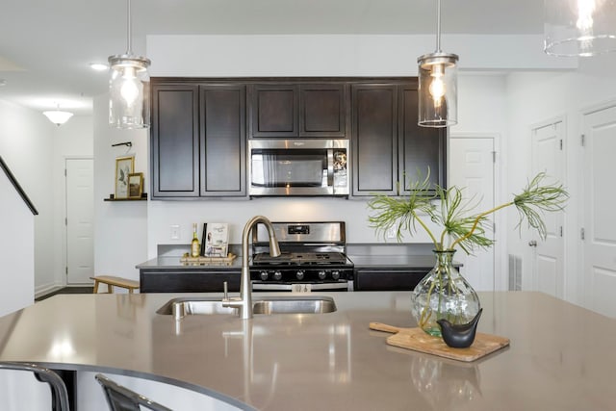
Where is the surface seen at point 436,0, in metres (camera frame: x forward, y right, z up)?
(3.43, 0.84, 1.35)

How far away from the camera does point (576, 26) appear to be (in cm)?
144

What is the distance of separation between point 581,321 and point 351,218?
2480 millimetres

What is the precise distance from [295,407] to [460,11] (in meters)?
3.27

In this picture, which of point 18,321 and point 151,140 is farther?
point 151,140

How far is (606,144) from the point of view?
403 cm

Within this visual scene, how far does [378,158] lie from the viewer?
4.15 m

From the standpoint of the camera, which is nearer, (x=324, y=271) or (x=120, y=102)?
(x=120, y=102)

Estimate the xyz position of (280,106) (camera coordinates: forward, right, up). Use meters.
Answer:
(4.13, -0.22, 0.78)

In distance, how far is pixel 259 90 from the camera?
4.13 meters

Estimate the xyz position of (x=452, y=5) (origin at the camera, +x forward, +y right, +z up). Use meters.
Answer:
(3.54, 0.98, 1.36)

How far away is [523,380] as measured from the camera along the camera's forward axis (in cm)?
133

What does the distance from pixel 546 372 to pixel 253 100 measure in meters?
3.21

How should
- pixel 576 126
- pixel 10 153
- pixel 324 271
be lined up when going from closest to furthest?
pixel 324 271 → pixel 576 126 → pixel 10 153

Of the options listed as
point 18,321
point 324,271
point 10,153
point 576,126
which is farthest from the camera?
point 10,153

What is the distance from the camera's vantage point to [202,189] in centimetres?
414

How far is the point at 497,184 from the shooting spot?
5.76 metres

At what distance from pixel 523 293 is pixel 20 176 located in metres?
6.73

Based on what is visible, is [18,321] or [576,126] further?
[576,126]

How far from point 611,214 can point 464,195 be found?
73.7 inches

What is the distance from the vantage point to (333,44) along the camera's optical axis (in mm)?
4238

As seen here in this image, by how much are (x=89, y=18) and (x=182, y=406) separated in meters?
3.05

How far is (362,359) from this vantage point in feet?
4.94
